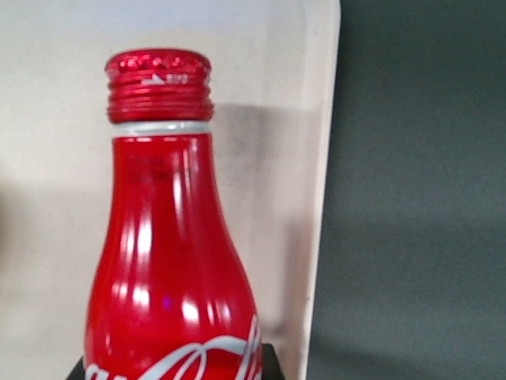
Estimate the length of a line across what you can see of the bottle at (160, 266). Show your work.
True size ~ 3.6 cm
Edges: (98, 266), (241, 266)
Size in the image = 241 - 98 = 143 px
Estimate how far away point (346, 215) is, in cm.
17.5
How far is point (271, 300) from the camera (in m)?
0.18
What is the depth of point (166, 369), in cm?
9.9
